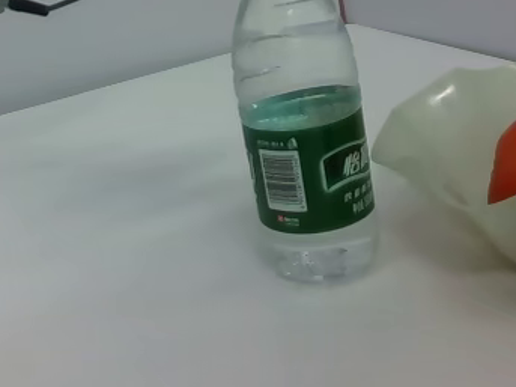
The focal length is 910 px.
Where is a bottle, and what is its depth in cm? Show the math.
Pixel: (295, 68)
Edges: (239, 108), (359, 88)
Size in pixels = sqrt((359 - 239)^2 + (108 - 88)^2) = 122 px
True size: about 5.8 cm
Distance from the camera = focal length * true size / size in pixels = 910 * 5.8 / 122 = 43.3 cm
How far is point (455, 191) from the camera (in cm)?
49.8
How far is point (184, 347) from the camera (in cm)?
42.2
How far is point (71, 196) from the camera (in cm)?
62.6
